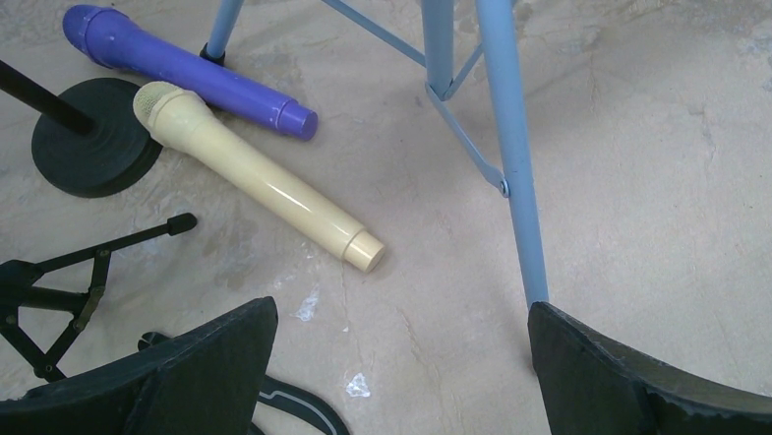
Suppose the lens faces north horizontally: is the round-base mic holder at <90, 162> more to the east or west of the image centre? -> West.
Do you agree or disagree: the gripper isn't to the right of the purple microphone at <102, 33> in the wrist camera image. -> Disagree.
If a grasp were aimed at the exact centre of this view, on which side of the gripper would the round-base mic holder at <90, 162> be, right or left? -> Left.
